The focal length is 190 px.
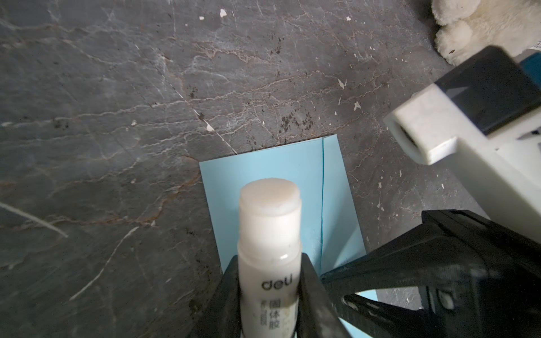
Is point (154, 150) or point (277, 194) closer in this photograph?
point (277, 194)

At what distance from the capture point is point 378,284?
10.3cm

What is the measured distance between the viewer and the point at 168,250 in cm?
9.4

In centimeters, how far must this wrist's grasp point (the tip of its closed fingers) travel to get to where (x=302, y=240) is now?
4.1

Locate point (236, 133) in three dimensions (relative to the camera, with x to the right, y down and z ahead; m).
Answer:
(-0.022, -0.016, 0.120)

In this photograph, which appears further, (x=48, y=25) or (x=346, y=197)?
(x=346, y=197)

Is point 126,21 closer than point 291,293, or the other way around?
point 291,293

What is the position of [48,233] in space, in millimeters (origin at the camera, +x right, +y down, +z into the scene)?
(-91, 28, 77)

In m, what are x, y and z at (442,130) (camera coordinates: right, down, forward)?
(0.078, -0.012, 0.085)

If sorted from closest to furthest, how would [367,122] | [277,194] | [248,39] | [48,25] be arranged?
[277,194]
[48,25]
[248,39]
[367,122]

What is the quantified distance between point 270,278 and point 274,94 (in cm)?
11.1

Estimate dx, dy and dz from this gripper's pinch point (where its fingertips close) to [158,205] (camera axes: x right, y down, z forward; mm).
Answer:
(-56, -29, 1)

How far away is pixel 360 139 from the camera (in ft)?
0.57

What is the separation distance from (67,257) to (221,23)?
0.14 m

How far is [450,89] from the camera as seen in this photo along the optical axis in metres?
0.08

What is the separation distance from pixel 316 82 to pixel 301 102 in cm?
2.6

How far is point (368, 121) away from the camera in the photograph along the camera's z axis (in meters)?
0.18

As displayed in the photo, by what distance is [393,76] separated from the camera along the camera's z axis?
0.22 metres

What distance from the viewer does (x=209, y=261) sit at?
0.333ft

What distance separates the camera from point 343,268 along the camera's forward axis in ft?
0.39

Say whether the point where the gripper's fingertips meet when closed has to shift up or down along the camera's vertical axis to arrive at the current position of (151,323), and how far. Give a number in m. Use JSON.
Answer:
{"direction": "down", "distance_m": 0.019}

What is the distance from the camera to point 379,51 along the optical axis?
212mm

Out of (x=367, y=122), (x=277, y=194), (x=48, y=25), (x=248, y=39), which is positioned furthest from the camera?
(x=367, y=122)

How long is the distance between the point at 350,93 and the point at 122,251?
0.20m

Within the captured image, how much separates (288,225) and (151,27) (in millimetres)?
126

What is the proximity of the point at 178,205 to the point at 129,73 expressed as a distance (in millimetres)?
70

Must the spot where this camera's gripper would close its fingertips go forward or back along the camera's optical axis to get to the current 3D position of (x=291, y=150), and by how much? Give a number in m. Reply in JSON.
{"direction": "forward", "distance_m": 0.042}
